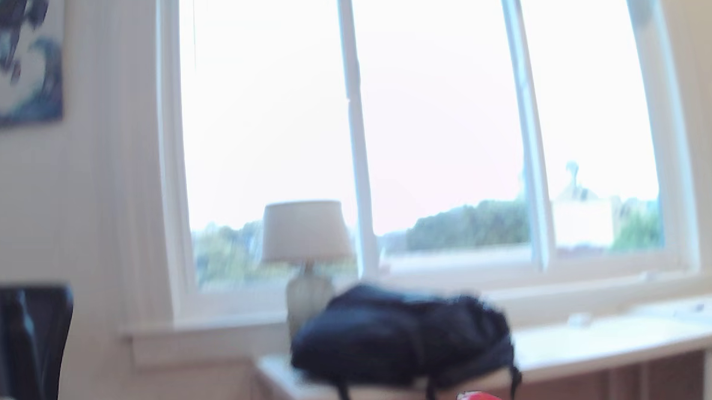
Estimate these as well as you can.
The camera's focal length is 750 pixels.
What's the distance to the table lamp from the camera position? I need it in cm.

about 161.1 centimeters

